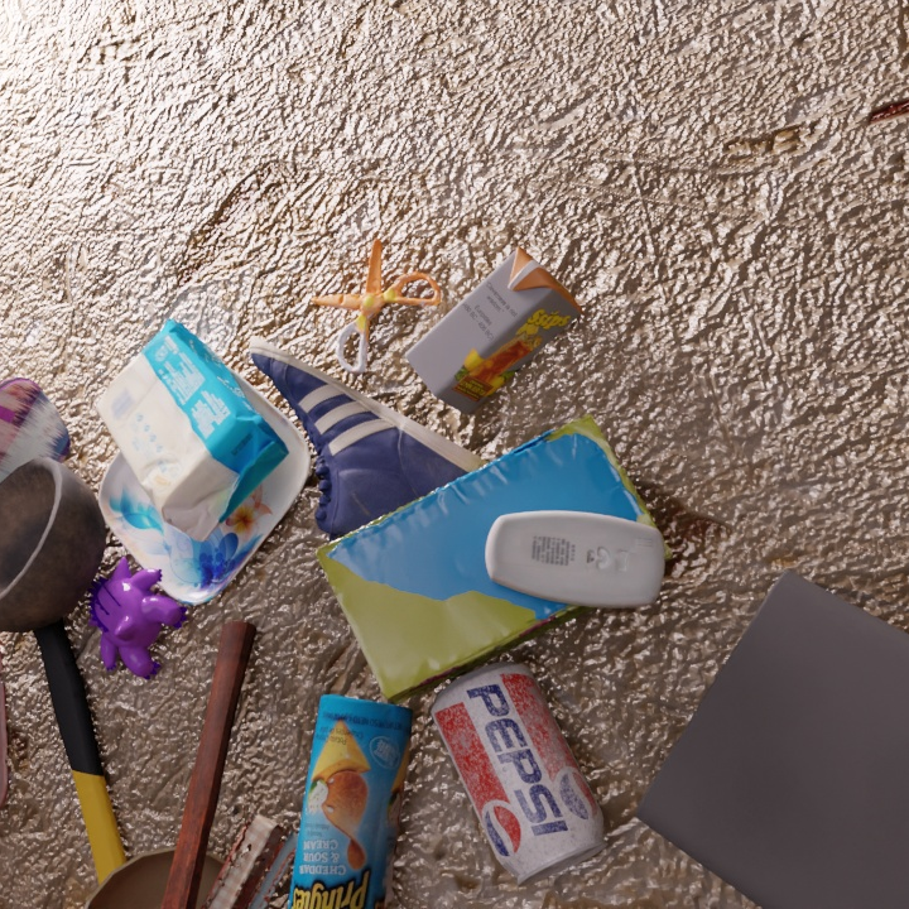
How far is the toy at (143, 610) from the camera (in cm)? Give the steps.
Edges: (127, 557), (127, 668)
Real span ≈ 9.7 cm
Apparent span = 668 − 557 = 111 px
Focal length ≈ 1160 px
Distance from the camera = focal length × real span / apparent span = 1160 × 9.7 / 111 = 101.4 cm
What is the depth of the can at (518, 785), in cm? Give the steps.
Edges: (474, 671), (561, 865)
Real span ≈ 14.7 cm
Apparent span = √((561 − 474)² + (865 − 671)²) = 213 px
Distance from the camera = focal length × real span / apparent span = 1160 × 14.7 / 213 = 80.1 cm
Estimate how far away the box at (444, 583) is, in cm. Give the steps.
Edges: (351, 628), (633, 484)
Real span ≈ 22.3 cm
Apparent span = √((633 − 351)² + (628 − 484)²) = 317 px
Distance from the camera = focal length × real span / apparent span = 1160 × 22.3 / 317 = 81.6 cm
